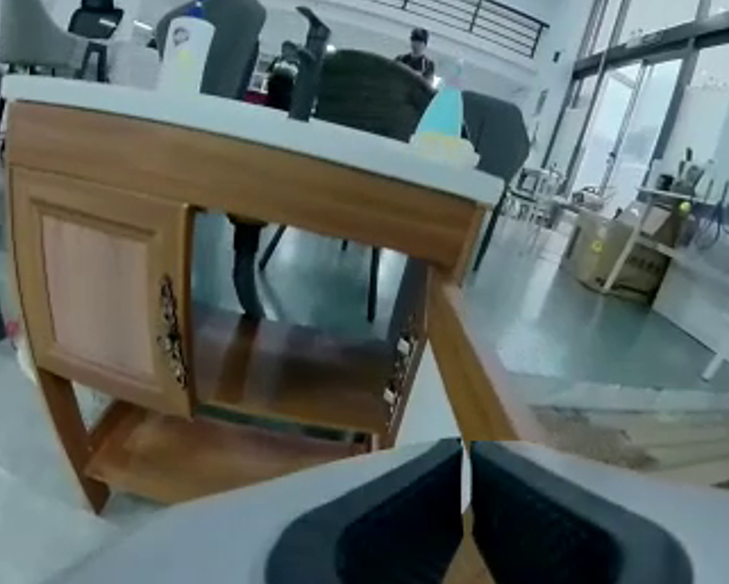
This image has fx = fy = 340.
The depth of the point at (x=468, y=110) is 131 centimeters.
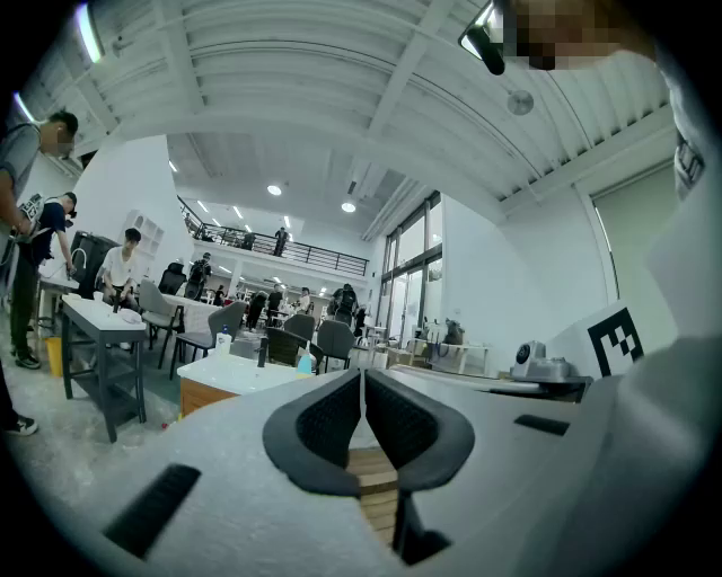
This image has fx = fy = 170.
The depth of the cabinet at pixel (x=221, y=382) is 55 centimeters.
